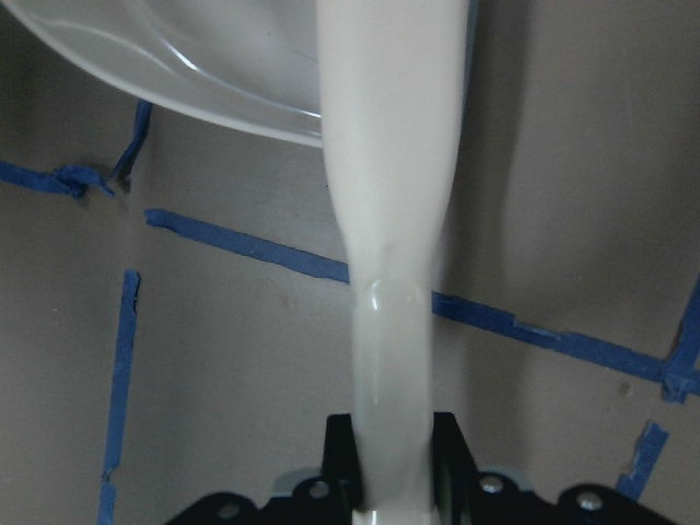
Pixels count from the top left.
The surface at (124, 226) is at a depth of 10.2 in.
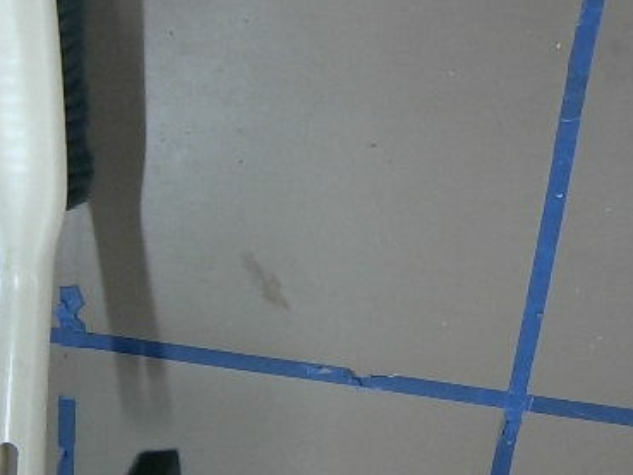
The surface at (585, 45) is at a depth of 14.1 in.
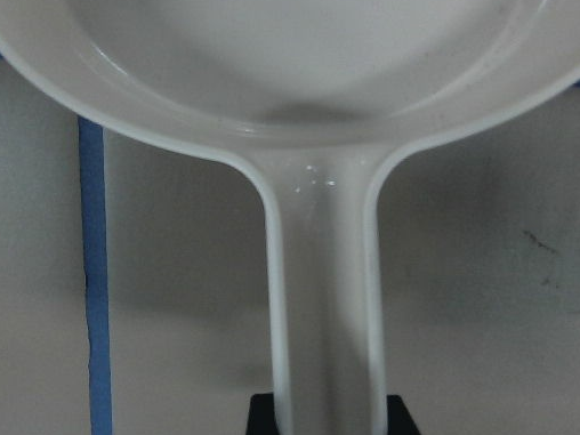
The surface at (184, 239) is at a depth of 8.9 in.
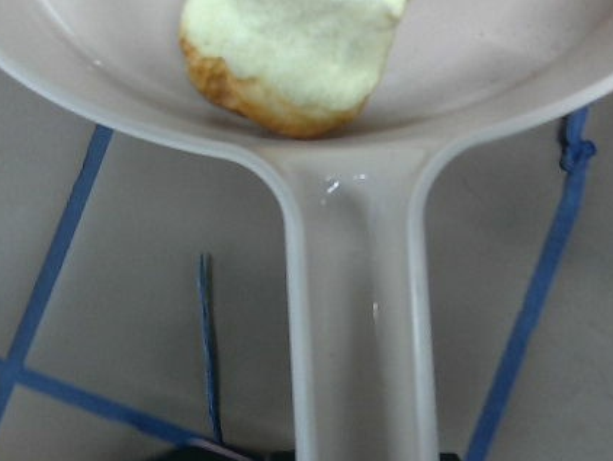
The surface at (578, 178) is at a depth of 13.3 in.
